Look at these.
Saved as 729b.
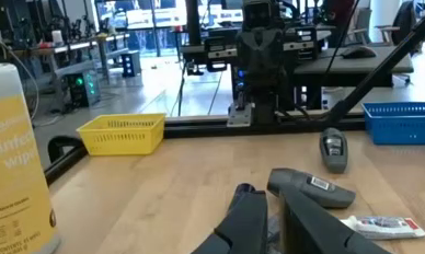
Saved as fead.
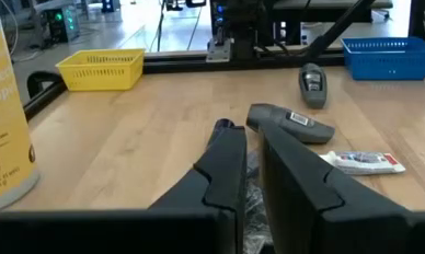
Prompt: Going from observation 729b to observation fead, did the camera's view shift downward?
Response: yes

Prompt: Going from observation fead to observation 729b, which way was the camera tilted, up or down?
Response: up

